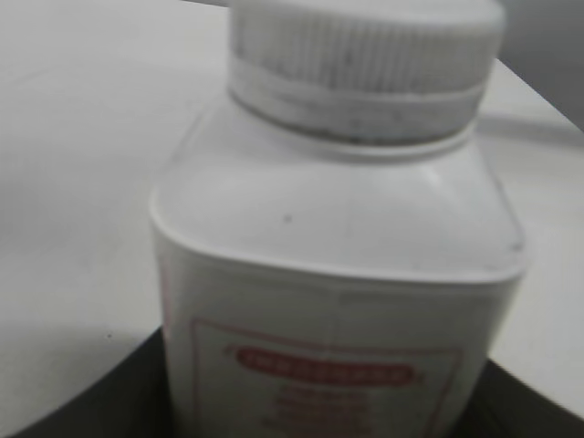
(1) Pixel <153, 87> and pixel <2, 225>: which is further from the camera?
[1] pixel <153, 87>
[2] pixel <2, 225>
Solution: 1
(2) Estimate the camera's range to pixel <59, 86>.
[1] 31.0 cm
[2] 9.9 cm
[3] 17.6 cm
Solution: 1
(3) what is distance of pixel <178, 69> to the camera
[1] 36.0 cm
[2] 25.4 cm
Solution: 1
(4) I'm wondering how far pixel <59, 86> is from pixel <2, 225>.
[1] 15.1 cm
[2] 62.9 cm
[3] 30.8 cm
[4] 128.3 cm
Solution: 1
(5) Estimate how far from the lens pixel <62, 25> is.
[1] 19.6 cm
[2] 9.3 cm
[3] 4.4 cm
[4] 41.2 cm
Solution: 4
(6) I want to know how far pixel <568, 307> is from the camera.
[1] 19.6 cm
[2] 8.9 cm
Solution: 1
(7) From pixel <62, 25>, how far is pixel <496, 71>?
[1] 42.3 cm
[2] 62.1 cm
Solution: 1
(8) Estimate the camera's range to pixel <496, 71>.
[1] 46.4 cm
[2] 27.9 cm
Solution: 1
